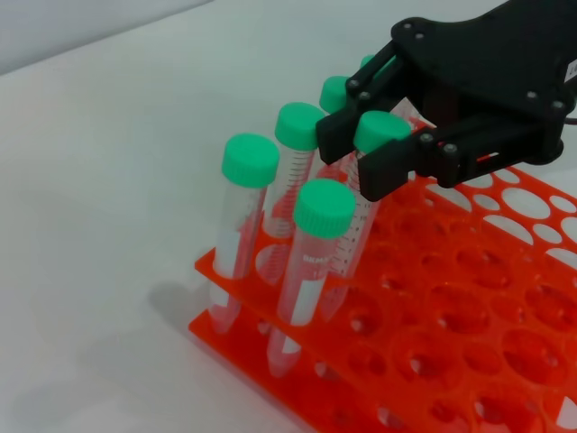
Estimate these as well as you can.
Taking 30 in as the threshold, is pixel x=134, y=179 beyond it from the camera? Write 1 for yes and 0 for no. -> 0
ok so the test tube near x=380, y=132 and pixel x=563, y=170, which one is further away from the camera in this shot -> Pixel x=563, y=170 lies farther out.
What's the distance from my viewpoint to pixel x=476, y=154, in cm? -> Estimated at 18.8 cm.
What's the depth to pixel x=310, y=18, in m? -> Close to 0.581 m.
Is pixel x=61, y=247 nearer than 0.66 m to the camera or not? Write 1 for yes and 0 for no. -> 1
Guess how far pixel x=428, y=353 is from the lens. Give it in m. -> About 0.230 m.
